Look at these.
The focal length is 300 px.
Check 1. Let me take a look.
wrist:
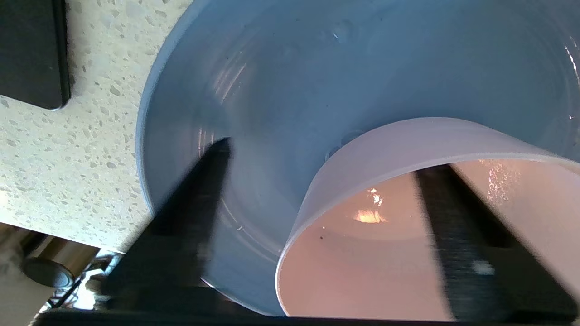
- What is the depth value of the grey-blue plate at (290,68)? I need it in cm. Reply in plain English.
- 11.8 centimetres.
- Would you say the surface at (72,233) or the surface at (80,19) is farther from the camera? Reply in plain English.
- The surface at (72,233), by depth.
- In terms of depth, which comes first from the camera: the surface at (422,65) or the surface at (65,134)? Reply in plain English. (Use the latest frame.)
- That would be the surface at (422,65).
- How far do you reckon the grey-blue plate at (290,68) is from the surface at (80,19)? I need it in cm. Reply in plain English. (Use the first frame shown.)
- ~8.5 centimetres
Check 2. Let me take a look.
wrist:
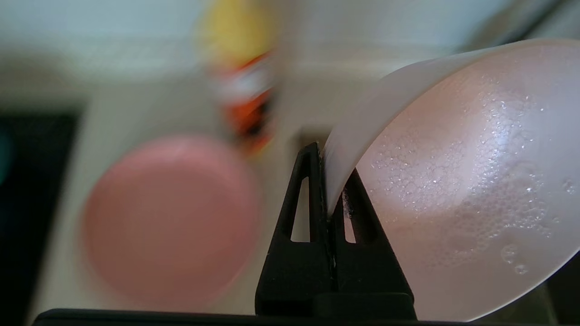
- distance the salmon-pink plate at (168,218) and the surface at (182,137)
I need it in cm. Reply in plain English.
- About 11.3 centimetres, straight-line.
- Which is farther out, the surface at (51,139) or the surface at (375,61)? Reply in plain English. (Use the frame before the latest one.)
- The surface at (51,139) is more distant.
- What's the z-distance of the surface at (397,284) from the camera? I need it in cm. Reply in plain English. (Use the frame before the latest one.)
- The surface at (397,284) sits about 15.8 centimetres away.
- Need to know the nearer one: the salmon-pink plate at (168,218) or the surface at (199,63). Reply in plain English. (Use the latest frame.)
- Going with the salmon-pink plate at (168,218).
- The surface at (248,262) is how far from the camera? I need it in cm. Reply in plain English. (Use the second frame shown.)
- Depth: 33.9 centimetres.
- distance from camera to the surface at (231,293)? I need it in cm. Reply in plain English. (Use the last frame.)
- That's 32.7 centimetres.
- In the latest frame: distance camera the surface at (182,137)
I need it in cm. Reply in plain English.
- It's roughly 40.4 centimetres from the lens.
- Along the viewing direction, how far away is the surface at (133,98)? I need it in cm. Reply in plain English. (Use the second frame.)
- Looks like 43.2 centimetres.
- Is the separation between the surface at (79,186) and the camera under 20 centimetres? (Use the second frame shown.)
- no
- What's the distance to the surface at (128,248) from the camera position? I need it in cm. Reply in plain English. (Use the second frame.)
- The surface at (128,248) sits about 34.2 centimetres away.
